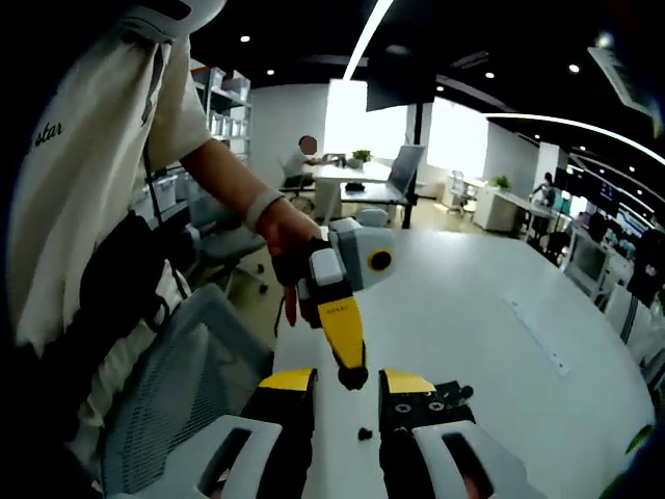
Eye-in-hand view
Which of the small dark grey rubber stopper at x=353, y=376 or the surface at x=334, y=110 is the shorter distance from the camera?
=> small dark grey rubber stopper at x=353, y=376
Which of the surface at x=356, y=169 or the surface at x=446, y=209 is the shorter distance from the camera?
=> surface at x=356, y=169
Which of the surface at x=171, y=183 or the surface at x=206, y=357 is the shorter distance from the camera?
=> surface at x=206, y=357
